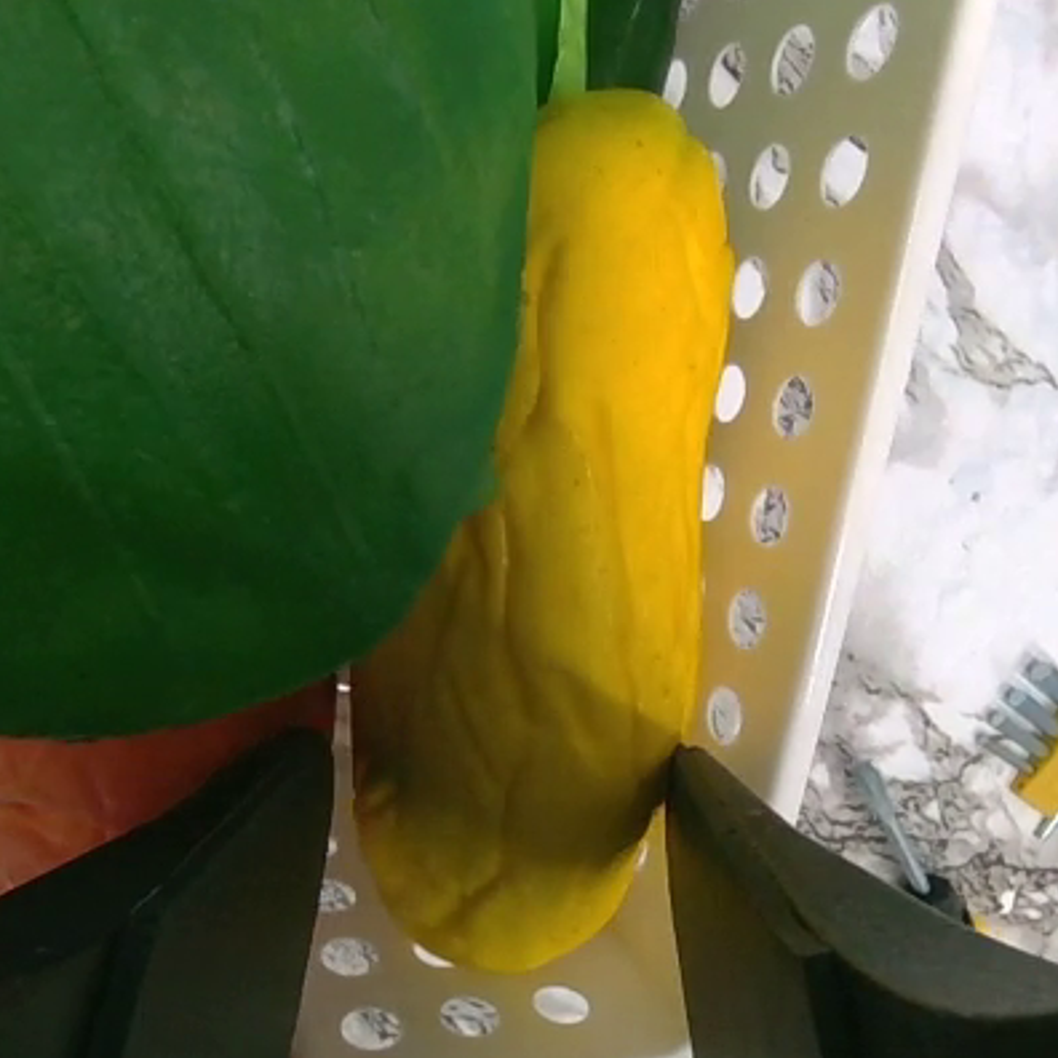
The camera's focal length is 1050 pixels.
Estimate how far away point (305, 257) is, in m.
0.070
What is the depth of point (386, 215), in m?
0.072
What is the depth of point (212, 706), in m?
0.083
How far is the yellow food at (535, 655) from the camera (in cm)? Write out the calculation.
True size ≈ 10.6 cm
Opposite edges: (436, 949), (704, 154)
Size in pixels = √((704 − 436)² + (949 − 154)²) = 839 px
Depth = focal length × true size / size in pixels = 1050 × 10.6 / 839 = 13.3 cm
